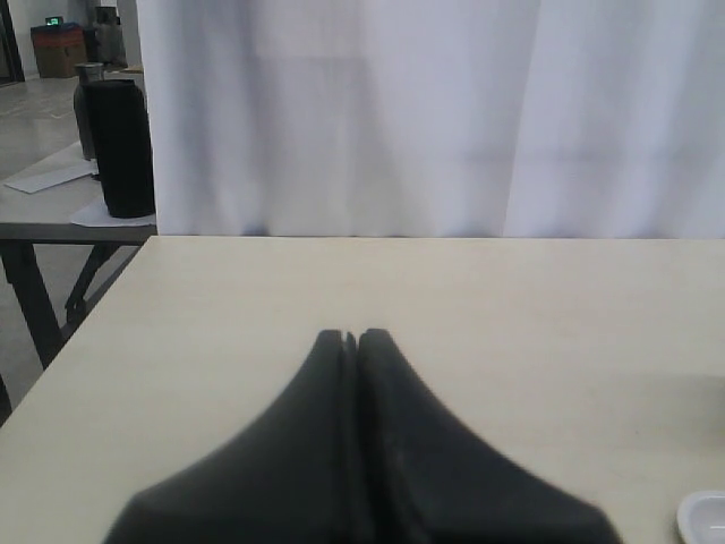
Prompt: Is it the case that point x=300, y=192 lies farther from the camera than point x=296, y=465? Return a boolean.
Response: True

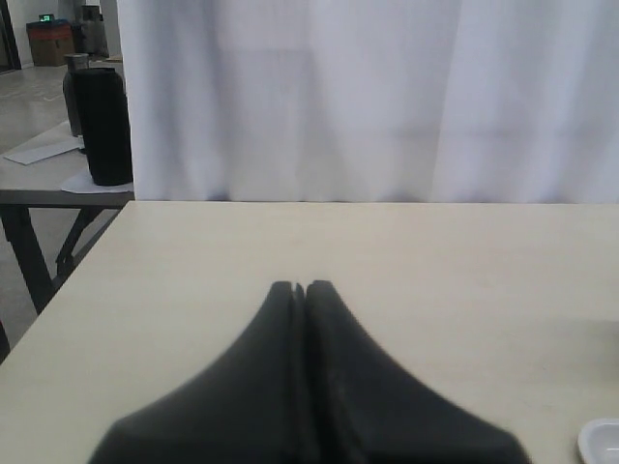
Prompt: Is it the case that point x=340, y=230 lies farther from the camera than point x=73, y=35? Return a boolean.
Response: False

